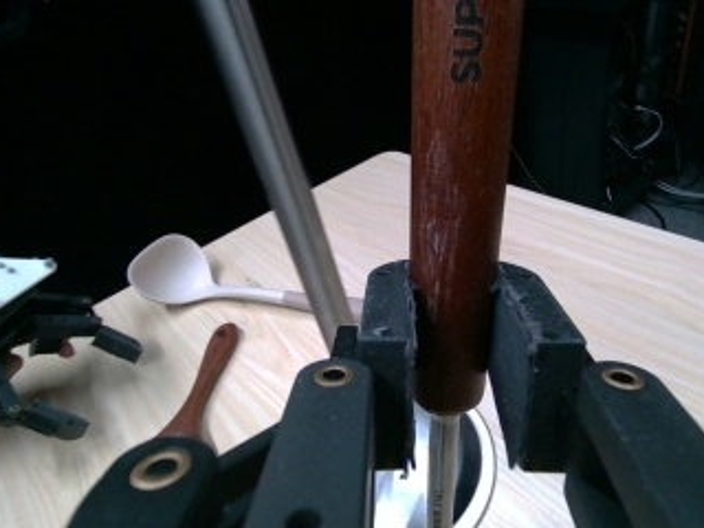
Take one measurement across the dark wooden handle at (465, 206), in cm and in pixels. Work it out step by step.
True span ≈ 1.6 cm
Opposite edges: (412, 205), (503, 207)
Span in the image = √((503 − 412)² + (207 − 205)²) = 91 px
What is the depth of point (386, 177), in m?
0.68
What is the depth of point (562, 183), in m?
1.49
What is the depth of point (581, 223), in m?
0.51
